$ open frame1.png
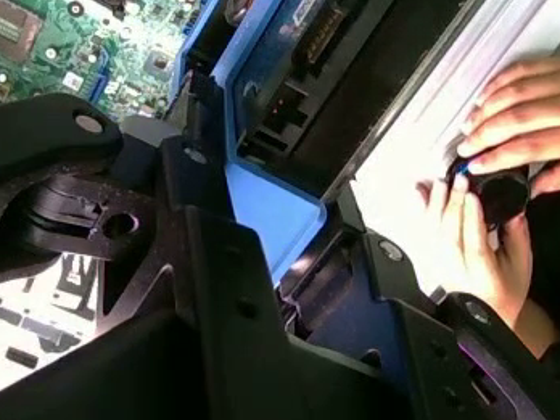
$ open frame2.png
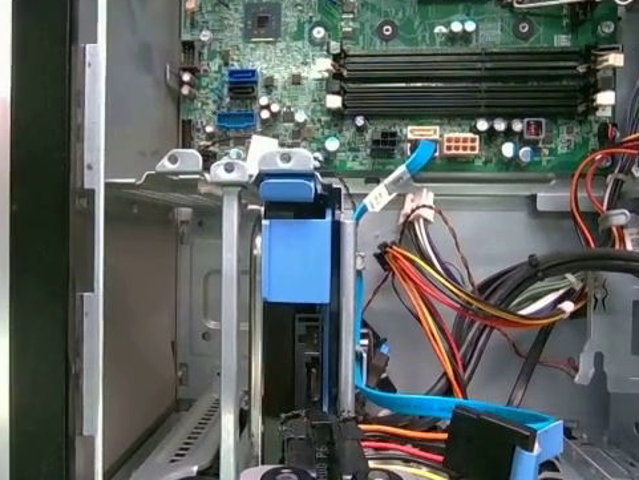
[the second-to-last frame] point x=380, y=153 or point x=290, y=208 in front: point x=290, y=208
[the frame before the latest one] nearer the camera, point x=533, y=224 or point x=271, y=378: point x=271, y=378
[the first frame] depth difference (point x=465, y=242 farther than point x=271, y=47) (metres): 0.374
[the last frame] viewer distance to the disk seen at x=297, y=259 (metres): 0.167
